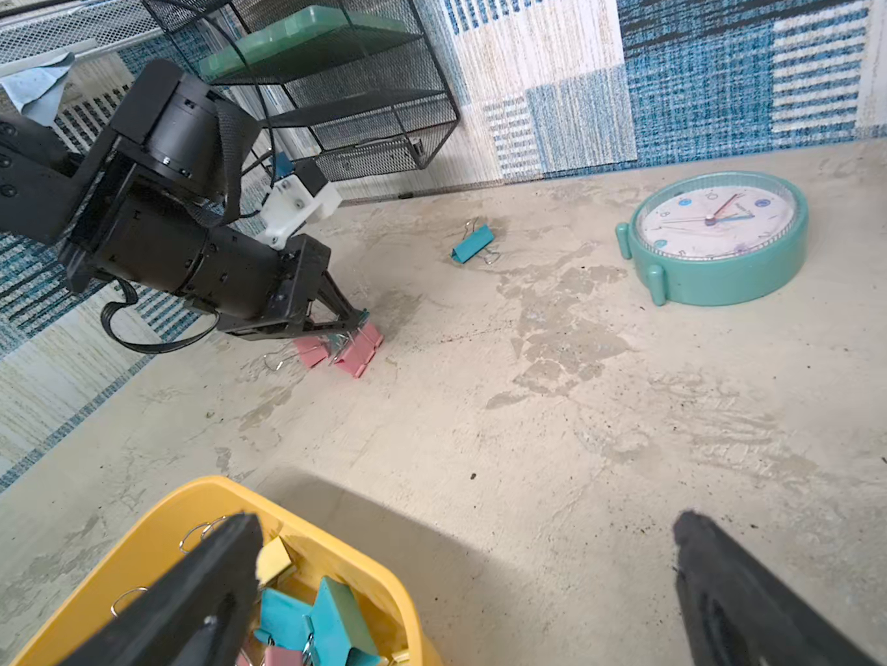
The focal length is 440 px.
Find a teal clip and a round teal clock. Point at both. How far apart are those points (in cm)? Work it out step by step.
Teal clip: pixel (346, 648), depth ≈ 21.7 cm
Round teal clock: pixel (714, 239), depth ≈ 34.0 cm
Difference in the image plane ≈ 32.4 cm
Depth difference = 34.0 − 21.7 = 12.3 cm
Distance = √(difference in the image plane² + depth difference²) = √(32.4² + 12.3²) = 34.7 cm
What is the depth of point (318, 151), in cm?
82.3
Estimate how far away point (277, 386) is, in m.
0.474
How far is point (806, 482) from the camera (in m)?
0.228
